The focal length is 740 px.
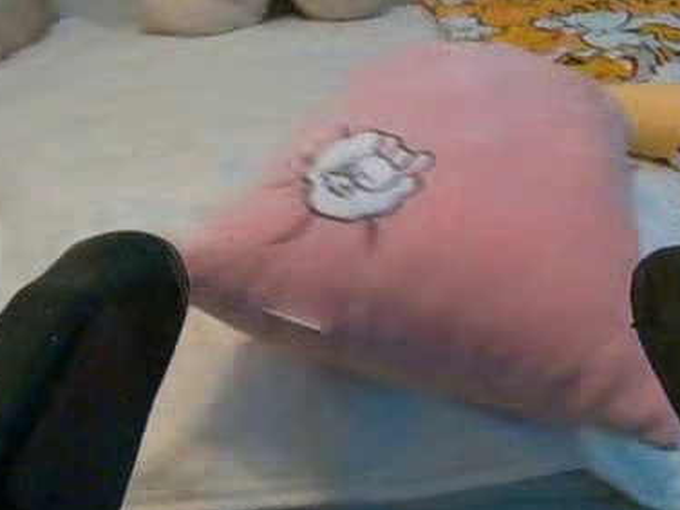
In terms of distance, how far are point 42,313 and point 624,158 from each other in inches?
17.42

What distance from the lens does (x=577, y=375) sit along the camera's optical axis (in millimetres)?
343

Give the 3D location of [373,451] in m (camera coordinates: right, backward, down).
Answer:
(0.020, -0.445, 0.117)

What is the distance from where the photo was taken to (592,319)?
352mm

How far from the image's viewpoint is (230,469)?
1.478 ft

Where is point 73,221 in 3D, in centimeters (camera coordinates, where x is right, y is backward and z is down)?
(-24.7, -67.6, -3.2)

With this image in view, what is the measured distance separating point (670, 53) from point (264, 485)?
853 millimetres

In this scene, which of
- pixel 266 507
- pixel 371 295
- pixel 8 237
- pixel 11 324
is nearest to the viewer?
pixel 11 324

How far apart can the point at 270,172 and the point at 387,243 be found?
0.098 metres

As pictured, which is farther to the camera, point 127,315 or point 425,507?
point 425,507

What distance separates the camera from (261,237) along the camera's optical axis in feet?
1.286

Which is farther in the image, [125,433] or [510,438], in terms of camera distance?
[510,438]

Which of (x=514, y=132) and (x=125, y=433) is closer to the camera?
(x=125, y=433)

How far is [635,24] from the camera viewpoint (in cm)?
116.2

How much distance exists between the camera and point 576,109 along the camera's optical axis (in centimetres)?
47.4

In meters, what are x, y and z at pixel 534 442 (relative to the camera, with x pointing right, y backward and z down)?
(0.111, -0.419, 0.106)

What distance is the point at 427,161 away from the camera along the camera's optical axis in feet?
1.362

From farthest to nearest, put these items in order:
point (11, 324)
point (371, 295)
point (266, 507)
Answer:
point (266, 507) > point (371, 295) > point (11, 324)

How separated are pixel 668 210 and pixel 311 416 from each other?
35.3 centimetres

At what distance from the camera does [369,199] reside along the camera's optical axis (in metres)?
0.397

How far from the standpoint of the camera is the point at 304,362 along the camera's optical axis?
48.8 cm

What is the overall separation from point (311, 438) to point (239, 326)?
0.103 metres
